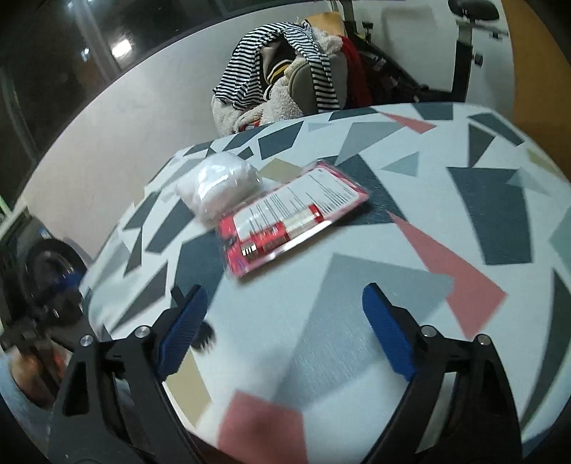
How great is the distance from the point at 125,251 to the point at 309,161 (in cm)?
38.9

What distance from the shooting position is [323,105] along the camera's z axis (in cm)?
61.8

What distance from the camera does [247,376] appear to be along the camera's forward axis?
0.141 m

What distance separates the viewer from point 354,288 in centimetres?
16.3

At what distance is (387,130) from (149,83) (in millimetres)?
1114

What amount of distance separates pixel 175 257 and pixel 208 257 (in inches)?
2.57

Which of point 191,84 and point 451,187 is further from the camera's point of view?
point 191,84

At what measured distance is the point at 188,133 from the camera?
1009 millimetres

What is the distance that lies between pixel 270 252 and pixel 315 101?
1.942ft

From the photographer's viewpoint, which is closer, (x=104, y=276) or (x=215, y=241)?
(x=215, y=241)

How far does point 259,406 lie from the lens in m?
0.121

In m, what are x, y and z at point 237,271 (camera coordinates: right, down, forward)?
(-0.047, 0.041, 0.205)

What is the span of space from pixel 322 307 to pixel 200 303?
9.7 cm

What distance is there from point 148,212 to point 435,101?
96.0 cm

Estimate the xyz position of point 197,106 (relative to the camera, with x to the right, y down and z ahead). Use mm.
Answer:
(-463, -636, 952)

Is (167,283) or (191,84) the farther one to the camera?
(191,84)

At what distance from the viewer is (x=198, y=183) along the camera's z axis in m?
0.271

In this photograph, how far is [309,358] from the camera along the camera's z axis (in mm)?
138

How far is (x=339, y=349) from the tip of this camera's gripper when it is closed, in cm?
6.1

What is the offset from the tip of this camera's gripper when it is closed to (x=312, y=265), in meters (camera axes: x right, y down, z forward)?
(0.022, -0.004, 0.065)

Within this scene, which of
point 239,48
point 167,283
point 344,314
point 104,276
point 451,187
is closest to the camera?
point 344,314

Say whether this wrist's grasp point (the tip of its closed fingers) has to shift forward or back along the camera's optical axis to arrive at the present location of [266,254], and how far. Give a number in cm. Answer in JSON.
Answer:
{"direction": "forward", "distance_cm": 7.4}

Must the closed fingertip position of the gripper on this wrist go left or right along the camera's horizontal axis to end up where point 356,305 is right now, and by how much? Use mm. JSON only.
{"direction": "right", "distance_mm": 52}

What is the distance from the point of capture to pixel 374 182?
23.7cm

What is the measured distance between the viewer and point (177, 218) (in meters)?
0.354

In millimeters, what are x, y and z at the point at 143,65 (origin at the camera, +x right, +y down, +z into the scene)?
(-706, -812, 685)

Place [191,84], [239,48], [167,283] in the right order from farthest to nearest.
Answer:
[191,84] > [239,48] > [167,283]
